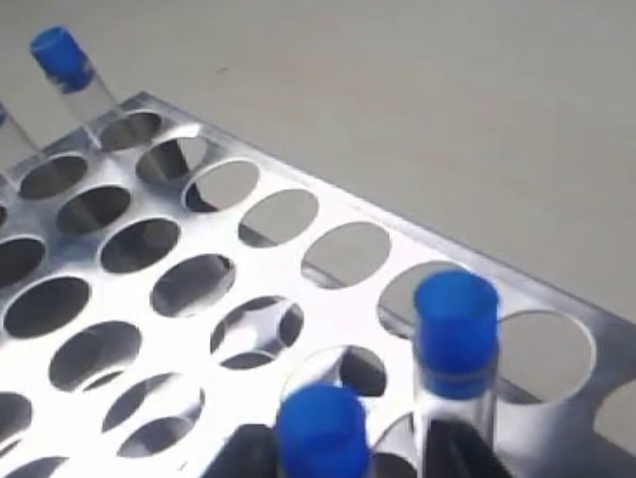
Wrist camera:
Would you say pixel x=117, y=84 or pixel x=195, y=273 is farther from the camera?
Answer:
Pixel x=117, y=84.
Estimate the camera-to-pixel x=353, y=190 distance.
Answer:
~36.5 cm.
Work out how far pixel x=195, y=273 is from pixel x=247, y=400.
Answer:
~4.9 cm.
